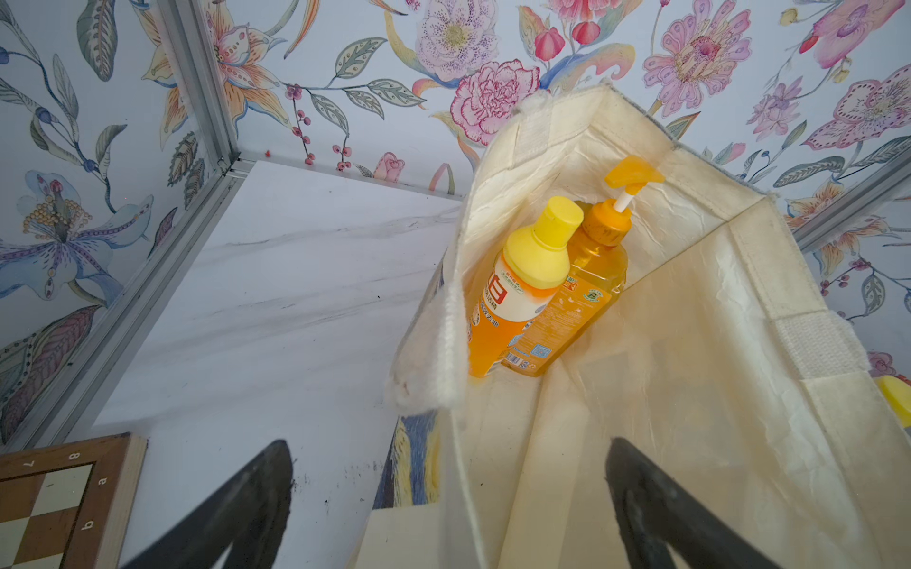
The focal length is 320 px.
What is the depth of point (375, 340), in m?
0.392
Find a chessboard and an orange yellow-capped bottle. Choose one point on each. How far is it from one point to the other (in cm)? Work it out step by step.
Chessboard: at (93, 492), depth ≈ 23.4 cm
Orange yellow-capped bottle: at (529, 273), depth ≈ 23.7 cm
Offset across the image ≈ 35.4 cm
Depth offset = 23.7 - 23.4 = 0.3 cm
Straight-line distance = √(offset across the image² + depth offset²) = √(35.4² + 0.3²) = 35.4 cm
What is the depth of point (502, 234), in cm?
27.3
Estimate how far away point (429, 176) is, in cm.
60.2
